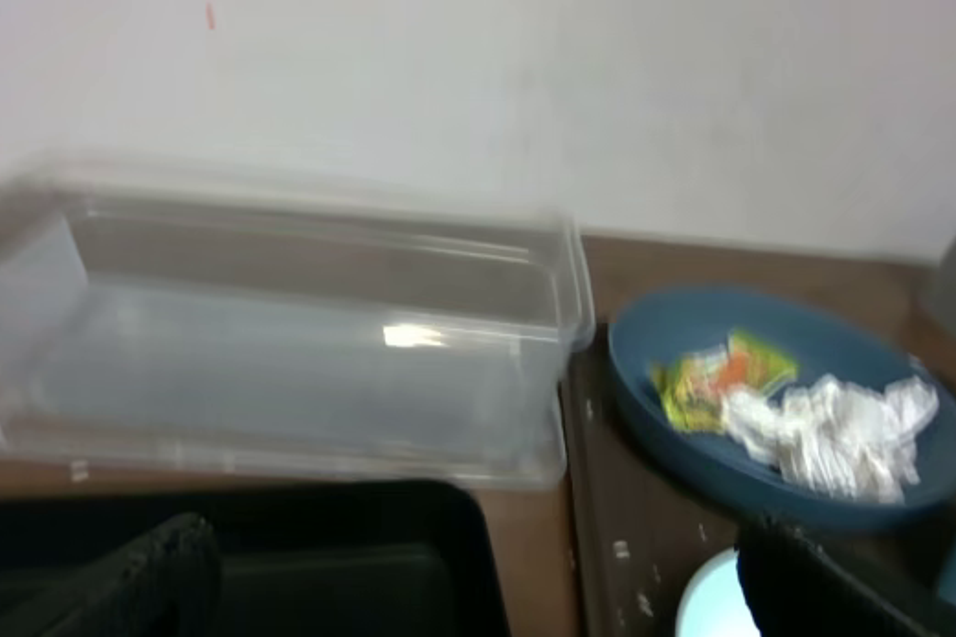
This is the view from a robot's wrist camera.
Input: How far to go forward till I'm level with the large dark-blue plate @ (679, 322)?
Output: 314 mm
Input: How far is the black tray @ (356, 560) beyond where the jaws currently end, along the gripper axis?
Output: 128 mm
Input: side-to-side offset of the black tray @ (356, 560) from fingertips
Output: Left 53 mm
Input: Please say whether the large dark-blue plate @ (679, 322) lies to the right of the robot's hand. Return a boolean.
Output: True
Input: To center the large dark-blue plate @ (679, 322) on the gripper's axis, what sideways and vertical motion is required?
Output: Right 146 mm; down 109 mm
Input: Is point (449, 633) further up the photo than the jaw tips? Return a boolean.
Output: False
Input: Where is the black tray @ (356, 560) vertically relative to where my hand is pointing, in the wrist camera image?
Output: Down 142 mm
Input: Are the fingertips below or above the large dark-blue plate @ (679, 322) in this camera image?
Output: Below
